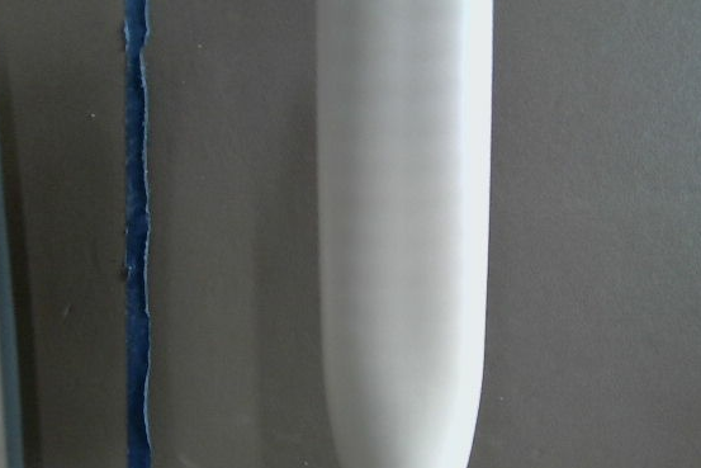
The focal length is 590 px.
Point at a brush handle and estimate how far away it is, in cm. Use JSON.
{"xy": [403, 43], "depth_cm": 12.9}
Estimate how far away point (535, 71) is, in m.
0.226
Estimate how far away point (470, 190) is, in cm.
13.3
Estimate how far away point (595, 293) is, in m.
0.232
